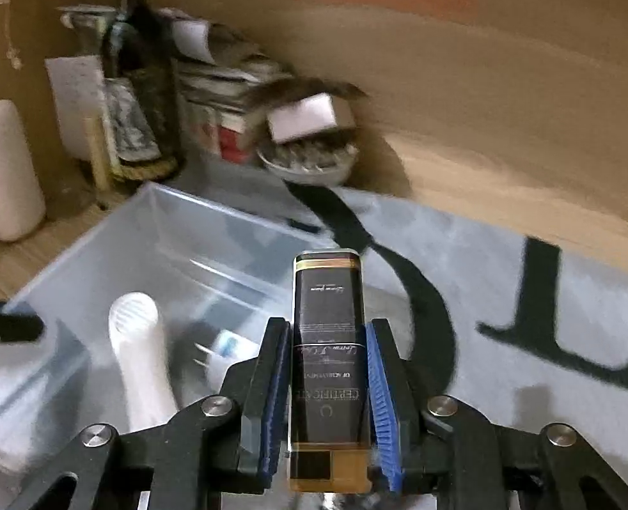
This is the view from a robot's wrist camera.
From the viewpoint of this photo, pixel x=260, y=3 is 0.405 m away.
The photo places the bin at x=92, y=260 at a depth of 0.258 m.
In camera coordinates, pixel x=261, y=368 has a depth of 0.098 m.
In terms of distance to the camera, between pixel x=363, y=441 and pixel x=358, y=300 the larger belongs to pixel x=358, y=300.
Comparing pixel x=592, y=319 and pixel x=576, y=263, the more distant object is pixel x=576, y=263.
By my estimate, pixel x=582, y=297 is 0.312 m from the camera.
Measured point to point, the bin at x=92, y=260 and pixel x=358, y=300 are 0.220 m apart.
